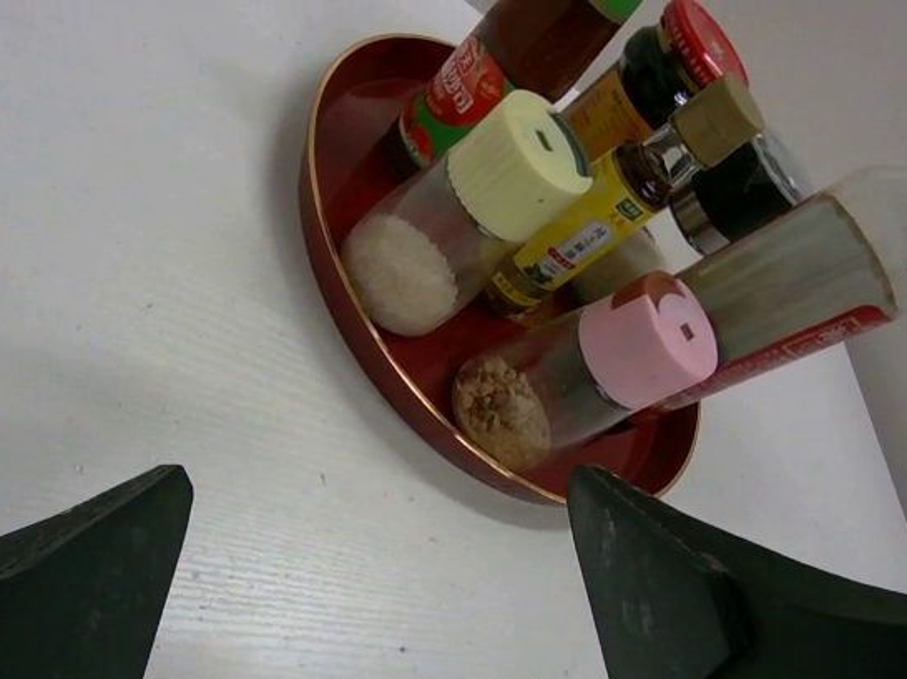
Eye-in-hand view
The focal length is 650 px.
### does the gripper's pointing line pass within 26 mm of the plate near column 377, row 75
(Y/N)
N

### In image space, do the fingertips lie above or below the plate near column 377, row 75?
The fingertips appear below the plate near column 377, row 75 in the frame.

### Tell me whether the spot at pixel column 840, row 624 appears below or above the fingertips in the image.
In the image, the spot at pixel column 840, row 624 is below the fingertips.

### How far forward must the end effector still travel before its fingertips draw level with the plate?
I'd say 303 mm.

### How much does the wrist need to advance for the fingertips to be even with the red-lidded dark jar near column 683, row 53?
259 mm ahead.

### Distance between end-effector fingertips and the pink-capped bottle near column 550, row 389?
I'd put it at 150 mm.

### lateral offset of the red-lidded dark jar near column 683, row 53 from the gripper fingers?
Just about 149 mm right.

